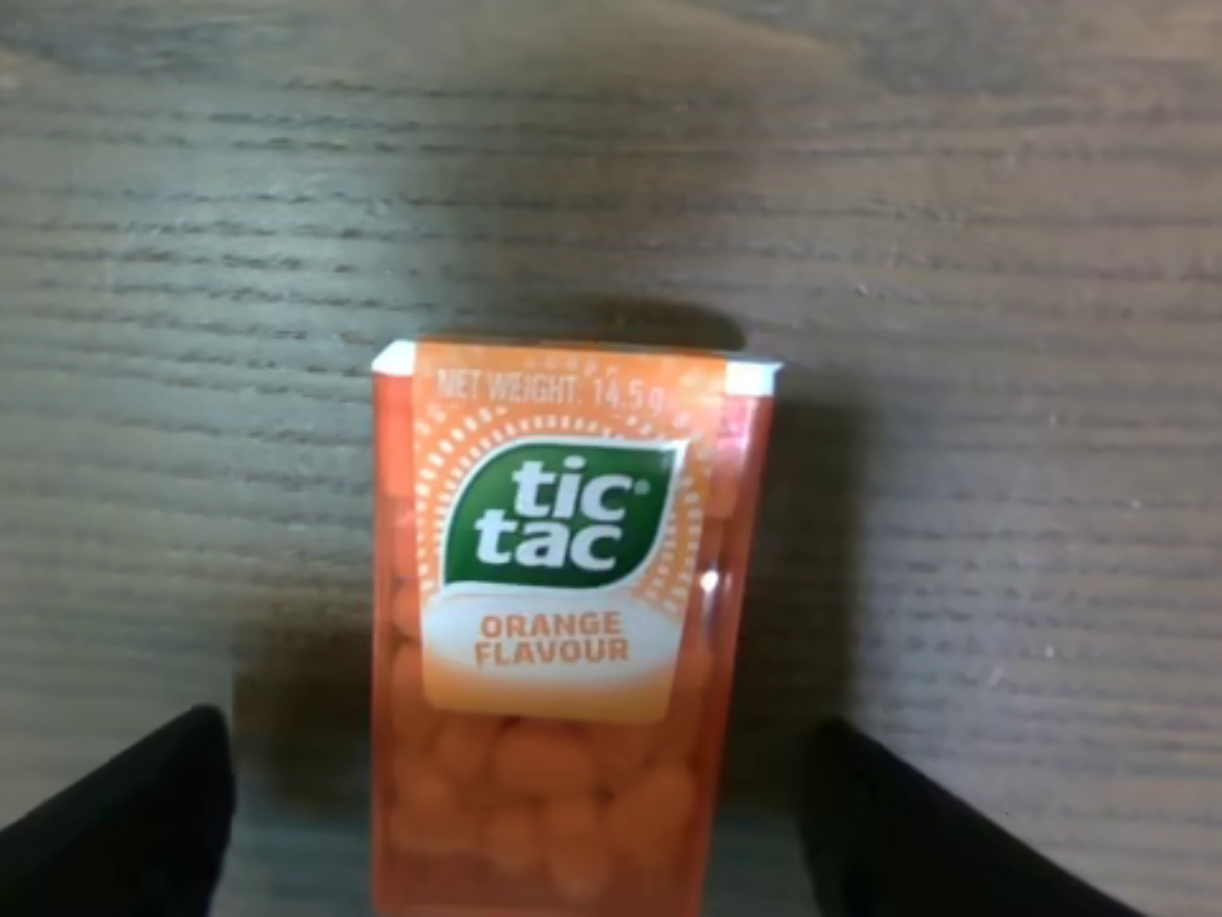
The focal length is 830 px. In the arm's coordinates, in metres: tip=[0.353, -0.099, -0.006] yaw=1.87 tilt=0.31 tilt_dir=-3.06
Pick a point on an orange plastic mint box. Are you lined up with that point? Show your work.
Orange plastic mint box: pixel (568, 635)
Spot straight below the gripper: (500, 766)
Gap right in the picture ~ 0.006 m
Gap up in the picture ~ 0.021 m
Picture right, in the arm's axes = (cos(yaw), sin(yaw)) = (cos(1.87), sin(1.87)) = (-0.295, 0.956)
Picture up, in the arm's axes = (-sin(yaw), cos(yaw)) = (-0.956, -0.295)
Move = gap right * picture right + gap up * picture up = 0.006 * (-0.295, 0.956) + 0.021 * (-0.956, -0.295) = (-0.022, 0.000) m
New position = tip + move = (0.353, -0.099) + (-0.022, 0.000) = (0.331, -0.099) m
Length of the move = sqrt((-0.022)**2 + 0.000**2) = 0.022 m
Lined up (within 0.02 m)? 0.022 >= 0.02, so no
